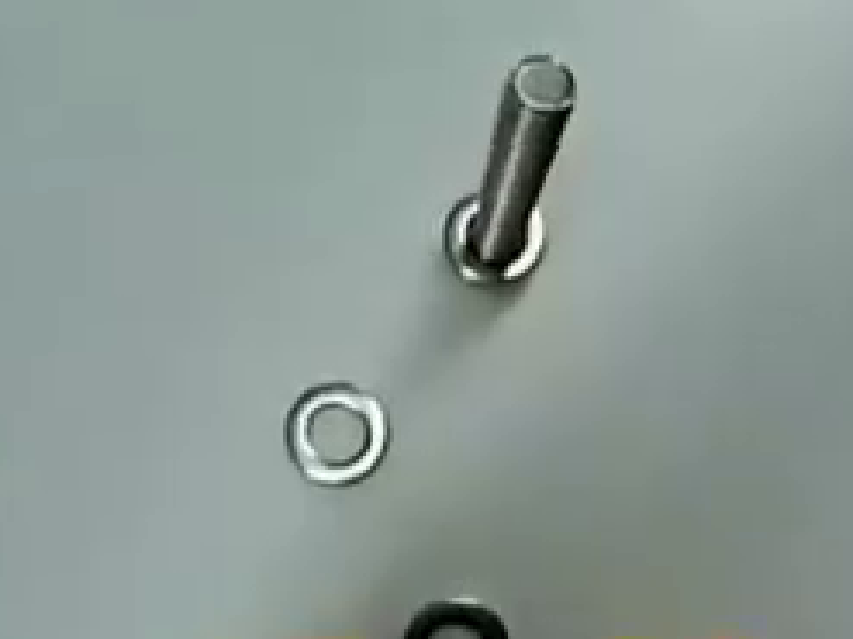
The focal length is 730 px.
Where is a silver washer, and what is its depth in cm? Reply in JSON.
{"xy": [333, 398], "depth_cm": 13.8}
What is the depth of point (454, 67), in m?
0.16
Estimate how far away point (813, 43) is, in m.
0.18
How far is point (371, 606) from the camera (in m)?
0.13
